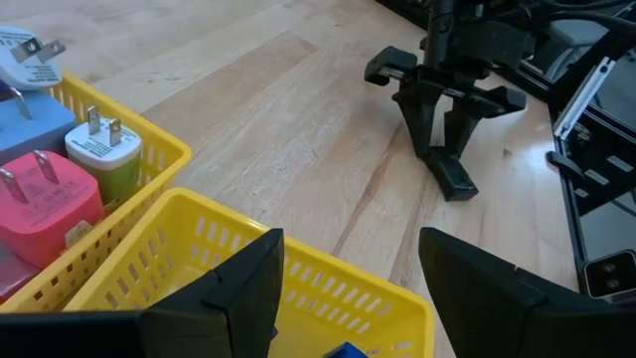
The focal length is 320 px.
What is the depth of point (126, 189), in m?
0.190
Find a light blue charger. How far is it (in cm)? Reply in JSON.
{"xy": [32, 133], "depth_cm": 15.5}
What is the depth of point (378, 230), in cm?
27.1
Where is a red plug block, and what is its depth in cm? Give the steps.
Pixel: (52, 207)
Edges: (9, 162), (74, 241)
Size in the image = sqrt((74 - 9)^2 + (241 - 162)^2) = 102 px
Actual size ≈ 4.1 cm
Distance from the camera = focal length * actual size / size in the image = 320 * 4.1 / 102 = 12.9 cm
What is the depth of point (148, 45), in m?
0.310
